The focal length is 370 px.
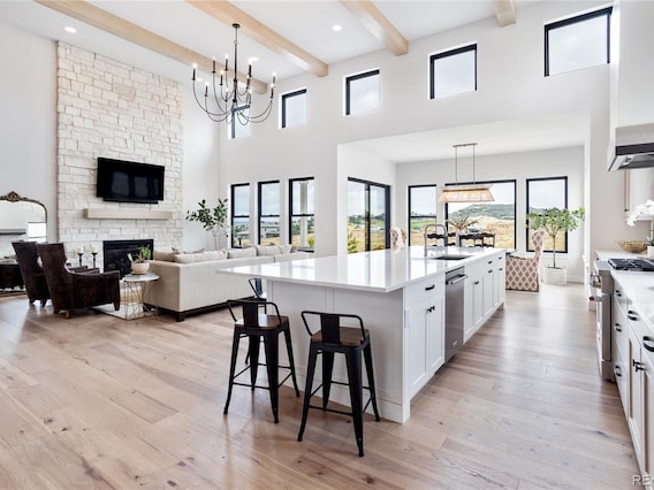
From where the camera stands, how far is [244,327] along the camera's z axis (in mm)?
2289

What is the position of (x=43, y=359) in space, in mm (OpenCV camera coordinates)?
(-2455, 993, 3299)

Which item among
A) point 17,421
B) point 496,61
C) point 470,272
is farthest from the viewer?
point 496,61

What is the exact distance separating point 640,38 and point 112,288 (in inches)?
232

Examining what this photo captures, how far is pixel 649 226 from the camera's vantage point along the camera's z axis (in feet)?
14.7

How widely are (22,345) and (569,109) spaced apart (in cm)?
704

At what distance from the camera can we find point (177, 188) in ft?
28.1

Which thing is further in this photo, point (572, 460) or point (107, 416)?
point (107, 416)

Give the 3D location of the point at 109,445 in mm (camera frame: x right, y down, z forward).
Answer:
(-1144, 1062, 2001)

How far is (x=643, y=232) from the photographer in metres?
4.57

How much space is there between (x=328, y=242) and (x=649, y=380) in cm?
643

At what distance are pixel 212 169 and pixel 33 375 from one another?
715cm

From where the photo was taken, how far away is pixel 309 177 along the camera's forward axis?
310 inches

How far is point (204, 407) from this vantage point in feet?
7.85

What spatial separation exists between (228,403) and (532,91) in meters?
5.67

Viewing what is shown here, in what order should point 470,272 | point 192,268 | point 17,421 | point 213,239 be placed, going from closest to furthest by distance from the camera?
1. point 17,421
2. point 470,272
3. point 192,268
4. point 213,239

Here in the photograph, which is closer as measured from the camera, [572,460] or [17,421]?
[572,460]

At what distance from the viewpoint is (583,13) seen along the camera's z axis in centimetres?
502

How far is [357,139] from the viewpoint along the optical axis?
23.3 feet

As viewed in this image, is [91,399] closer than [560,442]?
No

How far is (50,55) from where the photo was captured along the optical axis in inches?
262

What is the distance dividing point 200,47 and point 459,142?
498 cm

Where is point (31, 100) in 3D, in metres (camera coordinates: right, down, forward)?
(-5.00, -2.45, 6.46)
